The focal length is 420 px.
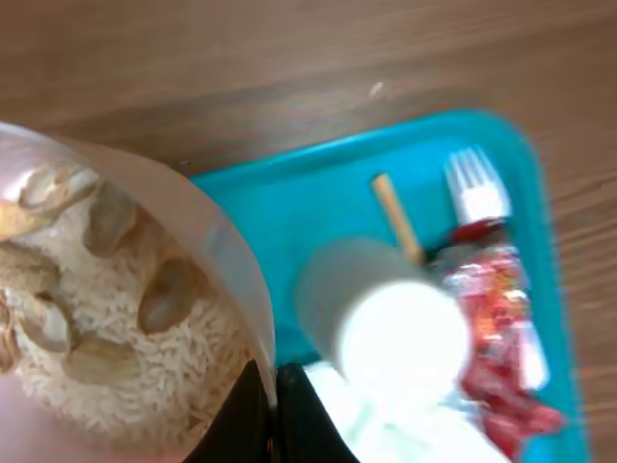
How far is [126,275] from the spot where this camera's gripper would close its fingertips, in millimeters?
58

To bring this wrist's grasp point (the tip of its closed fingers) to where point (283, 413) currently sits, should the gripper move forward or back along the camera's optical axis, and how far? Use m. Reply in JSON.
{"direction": "back", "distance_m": 0.026}

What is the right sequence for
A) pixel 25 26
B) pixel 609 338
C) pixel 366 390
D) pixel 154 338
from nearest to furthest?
pixel 154 338 < pixel 366 390 < pixel 25 26 < pixel 609 338

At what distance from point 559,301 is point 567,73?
0.137m

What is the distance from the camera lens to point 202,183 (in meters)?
0.235

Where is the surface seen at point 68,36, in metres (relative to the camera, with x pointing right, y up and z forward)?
(-0.135, 0.110, 0.223)

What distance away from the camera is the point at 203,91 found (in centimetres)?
23.6

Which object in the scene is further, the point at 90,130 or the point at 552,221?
the point at 552,221

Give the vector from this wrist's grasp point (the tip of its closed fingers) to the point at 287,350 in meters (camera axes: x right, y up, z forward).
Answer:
(-0.005, -0.039, 0.163)

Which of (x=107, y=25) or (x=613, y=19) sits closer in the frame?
(x=107, y=25)

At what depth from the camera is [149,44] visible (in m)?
0.229

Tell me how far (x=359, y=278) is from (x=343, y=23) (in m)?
0.150

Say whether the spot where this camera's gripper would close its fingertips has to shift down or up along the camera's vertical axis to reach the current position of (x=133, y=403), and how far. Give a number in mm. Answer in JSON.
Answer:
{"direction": "down", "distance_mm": 21}

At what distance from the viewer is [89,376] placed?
0.127 meters

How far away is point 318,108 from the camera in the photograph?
0.246 m

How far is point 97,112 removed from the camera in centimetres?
22.9

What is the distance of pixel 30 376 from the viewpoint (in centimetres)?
12.9

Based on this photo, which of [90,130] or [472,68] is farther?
[472,68]

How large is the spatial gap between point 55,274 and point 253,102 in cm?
15.4

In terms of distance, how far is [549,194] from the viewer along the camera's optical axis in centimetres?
27.2

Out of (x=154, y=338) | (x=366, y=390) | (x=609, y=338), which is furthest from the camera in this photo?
(x=609, y=338)

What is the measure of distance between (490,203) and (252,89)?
152mm

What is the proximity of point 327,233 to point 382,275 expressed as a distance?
7.3cm

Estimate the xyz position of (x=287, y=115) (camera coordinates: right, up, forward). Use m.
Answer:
(-0.013, 0.068, 0.244)

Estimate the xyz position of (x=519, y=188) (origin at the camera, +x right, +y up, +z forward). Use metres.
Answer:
(0.121, 0.025, 0.250)

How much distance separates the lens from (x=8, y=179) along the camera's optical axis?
11.5cm

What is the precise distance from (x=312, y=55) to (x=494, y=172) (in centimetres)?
12.5
